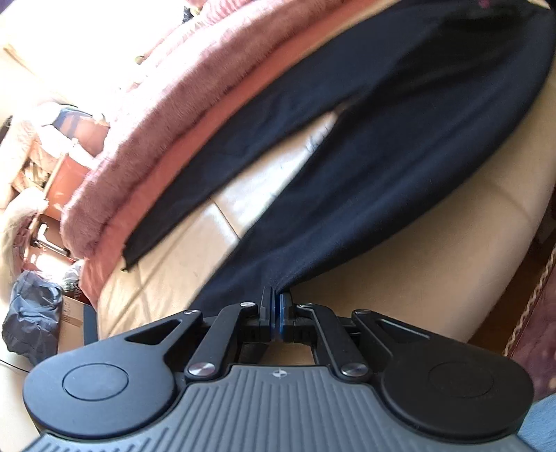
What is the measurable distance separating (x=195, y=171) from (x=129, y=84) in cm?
204.0

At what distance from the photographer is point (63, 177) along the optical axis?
1415 mm

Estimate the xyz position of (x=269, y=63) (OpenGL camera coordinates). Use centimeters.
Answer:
(-1.9, 36.2, -47.7)

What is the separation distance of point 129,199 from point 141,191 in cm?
3.8

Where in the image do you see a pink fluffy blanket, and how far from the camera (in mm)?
(180, 114), 467 mm

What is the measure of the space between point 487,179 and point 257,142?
11.22 inches

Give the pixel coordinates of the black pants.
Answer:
(400, 146)

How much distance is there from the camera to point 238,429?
0.134 feet

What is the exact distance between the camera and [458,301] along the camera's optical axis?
0.14 meters

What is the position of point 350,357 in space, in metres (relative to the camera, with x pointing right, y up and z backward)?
(0.020, -0.035, -0.065)

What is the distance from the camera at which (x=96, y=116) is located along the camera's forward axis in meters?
1.66

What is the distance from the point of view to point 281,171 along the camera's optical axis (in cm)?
29.2

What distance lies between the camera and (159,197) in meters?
0.47

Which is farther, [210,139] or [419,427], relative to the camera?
[210,139]

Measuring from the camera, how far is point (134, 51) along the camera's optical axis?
1764 mm

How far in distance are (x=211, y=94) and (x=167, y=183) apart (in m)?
0.20

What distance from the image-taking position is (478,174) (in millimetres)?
156

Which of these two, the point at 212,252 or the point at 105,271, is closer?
the point at 212,252

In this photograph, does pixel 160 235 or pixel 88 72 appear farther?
pixel 88 72
